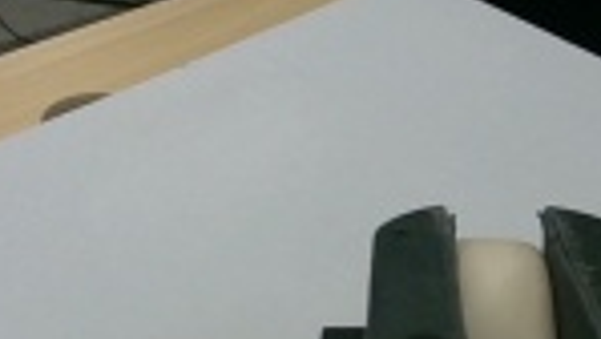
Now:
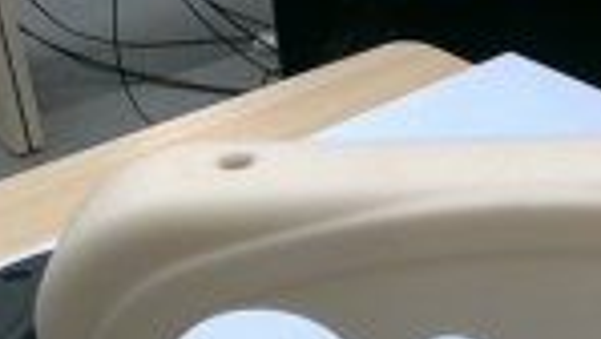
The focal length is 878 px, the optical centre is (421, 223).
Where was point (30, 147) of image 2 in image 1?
out of view
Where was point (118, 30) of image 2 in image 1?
out of view
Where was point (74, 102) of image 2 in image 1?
out of view
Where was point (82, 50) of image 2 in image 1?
out of view
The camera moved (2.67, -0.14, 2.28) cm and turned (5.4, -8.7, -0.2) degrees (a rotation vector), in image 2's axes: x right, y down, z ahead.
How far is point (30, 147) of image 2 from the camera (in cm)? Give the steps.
Same point in image 1: out of view, so can't triangulate
Estimated depth ≈ 169.3 cm
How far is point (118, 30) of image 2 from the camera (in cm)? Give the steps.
Same point in image 1: out of view, so can't triangulate
Estimated depth ≈ 211.8 cm
